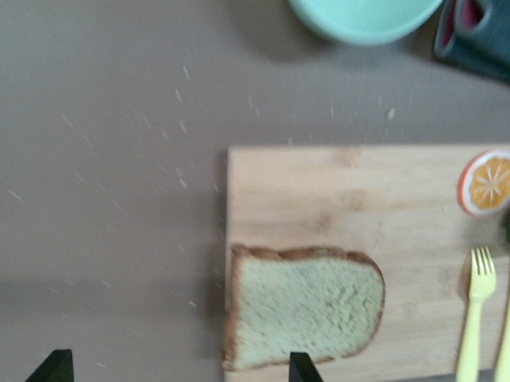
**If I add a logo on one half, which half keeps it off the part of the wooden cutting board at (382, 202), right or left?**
Left.

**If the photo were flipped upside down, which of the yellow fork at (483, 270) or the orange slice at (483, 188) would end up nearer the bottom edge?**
The orange slice.

